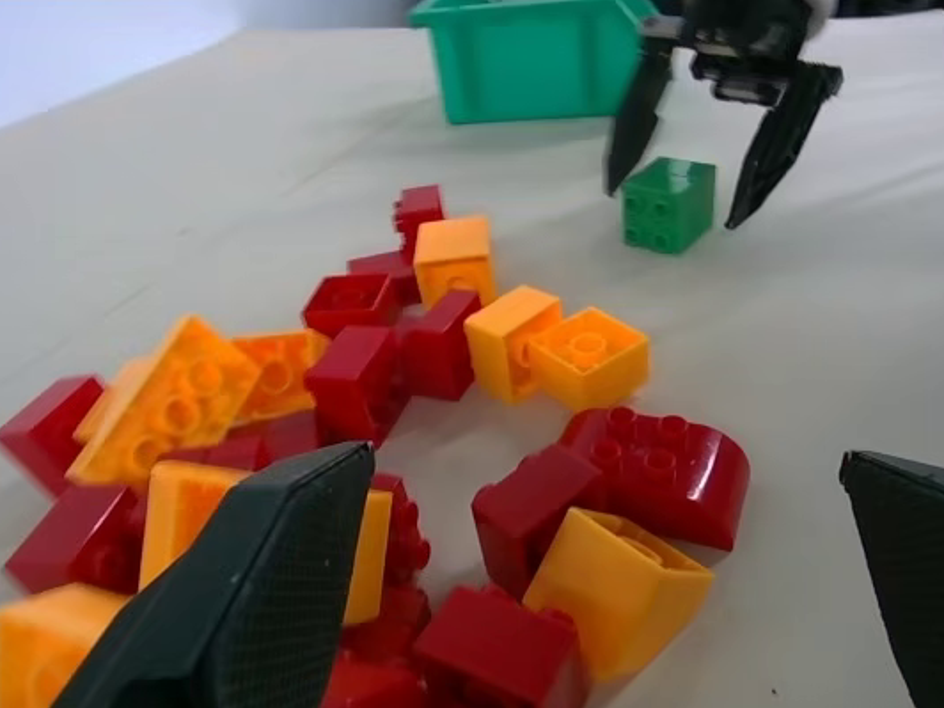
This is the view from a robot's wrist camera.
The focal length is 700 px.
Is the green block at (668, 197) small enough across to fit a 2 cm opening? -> No
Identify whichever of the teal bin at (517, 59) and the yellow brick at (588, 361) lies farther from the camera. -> The teal bin
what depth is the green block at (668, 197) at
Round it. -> 31 cm
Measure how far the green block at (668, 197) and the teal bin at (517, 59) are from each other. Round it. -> 22 cm
